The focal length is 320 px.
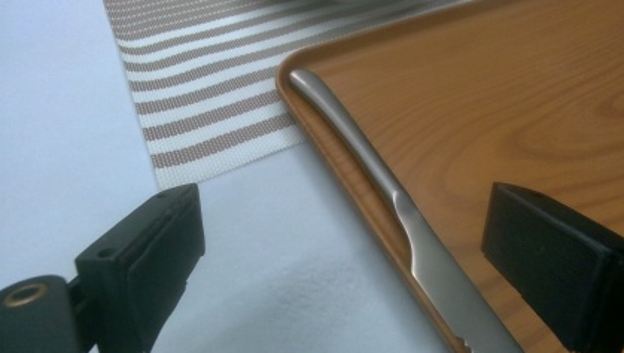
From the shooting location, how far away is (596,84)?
20.5cm

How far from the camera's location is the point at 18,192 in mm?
156

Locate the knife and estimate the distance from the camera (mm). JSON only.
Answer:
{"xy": [398, 215], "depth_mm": 143}

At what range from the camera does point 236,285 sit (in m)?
0.133

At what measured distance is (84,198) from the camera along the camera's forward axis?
15.5 centimetres

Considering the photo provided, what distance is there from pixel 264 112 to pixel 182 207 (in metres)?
0.120

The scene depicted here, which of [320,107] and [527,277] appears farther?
[320,107]

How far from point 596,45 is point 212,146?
0.276 m

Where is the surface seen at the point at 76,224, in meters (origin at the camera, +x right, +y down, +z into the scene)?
(-0.108, 0.022, 0.146)

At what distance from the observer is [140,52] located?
22.3 centimetres

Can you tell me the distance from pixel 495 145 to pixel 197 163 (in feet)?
0.522

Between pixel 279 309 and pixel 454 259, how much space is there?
0.249 ft

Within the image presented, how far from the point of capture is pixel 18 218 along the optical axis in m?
0.148

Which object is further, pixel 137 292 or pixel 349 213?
pixel 349 213

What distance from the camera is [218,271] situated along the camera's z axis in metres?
0.136

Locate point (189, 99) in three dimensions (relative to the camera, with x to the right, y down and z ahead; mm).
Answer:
(-75, -48, 197)

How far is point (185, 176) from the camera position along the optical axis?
16.4 cm

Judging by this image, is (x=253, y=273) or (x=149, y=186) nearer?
(x=253, y=273)
